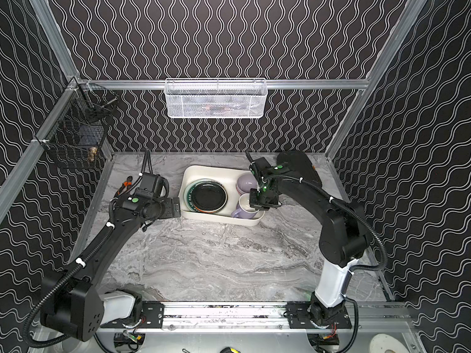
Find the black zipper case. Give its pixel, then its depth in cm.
(302, 162), 111.0 cm
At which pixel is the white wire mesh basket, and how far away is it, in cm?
(244, 100), 96.3 cm
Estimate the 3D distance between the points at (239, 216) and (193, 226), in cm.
19.9
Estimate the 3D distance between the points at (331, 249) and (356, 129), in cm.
78.0
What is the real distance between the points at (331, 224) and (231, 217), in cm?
43.7
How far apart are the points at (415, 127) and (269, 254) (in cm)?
64.3
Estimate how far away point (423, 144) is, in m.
0.698
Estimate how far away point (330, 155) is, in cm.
124.0
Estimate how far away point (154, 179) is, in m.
0.639
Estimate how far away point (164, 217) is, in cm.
73.9
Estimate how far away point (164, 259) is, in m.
0.879
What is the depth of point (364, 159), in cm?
97.8
